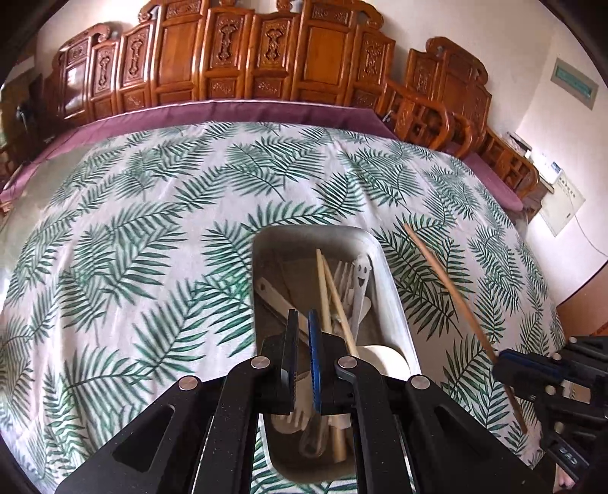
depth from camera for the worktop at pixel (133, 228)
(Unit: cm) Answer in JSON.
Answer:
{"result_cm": 24.4}
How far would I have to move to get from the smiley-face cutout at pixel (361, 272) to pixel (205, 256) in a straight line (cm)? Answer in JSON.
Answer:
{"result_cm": 16.6}
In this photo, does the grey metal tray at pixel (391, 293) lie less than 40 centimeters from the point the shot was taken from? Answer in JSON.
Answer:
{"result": true}
